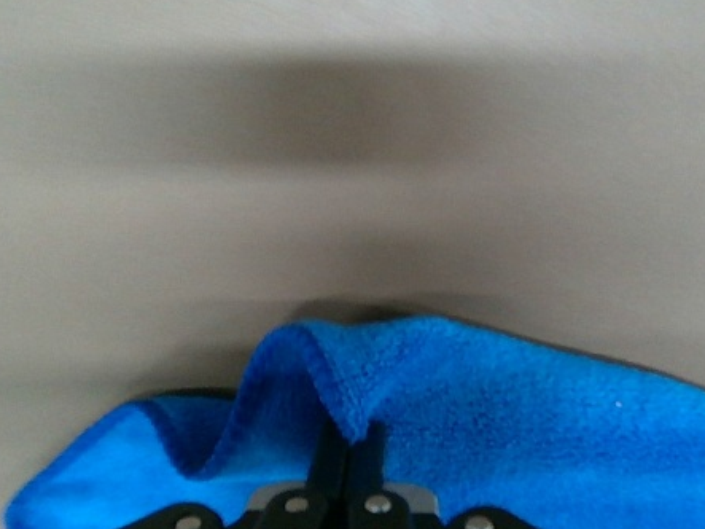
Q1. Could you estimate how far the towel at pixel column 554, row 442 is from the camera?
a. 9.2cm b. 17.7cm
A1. b.

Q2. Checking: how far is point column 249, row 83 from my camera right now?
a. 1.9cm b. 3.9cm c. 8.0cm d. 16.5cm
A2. d.

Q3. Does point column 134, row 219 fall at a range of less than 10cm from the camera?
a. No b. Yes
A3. a.

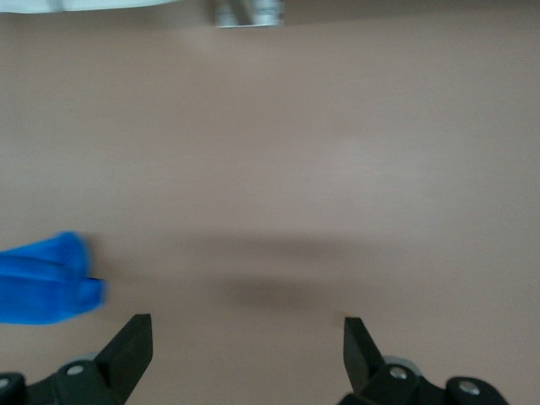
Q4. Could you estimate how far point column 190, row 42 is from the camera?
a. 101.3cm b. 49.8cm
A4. b.

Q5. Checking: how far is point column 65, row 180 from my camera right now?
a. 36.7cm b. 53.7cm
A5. b.

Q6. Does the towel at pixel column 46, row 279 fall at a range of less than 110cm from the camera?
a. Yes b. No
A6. a.

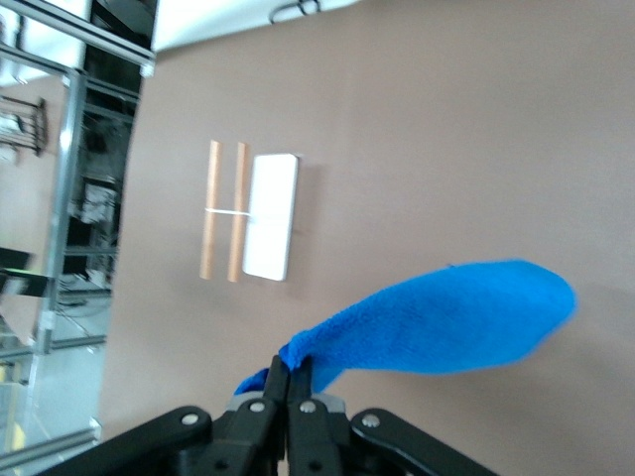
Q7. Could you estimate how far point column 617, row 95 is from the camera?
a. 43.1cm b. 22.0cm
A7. a.

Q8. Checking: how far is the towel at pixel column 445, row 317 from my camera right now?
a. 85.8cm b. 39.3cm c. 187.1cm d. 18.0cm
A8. d.

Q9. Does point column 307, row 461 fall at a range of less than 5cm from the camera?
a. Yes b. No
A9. b.

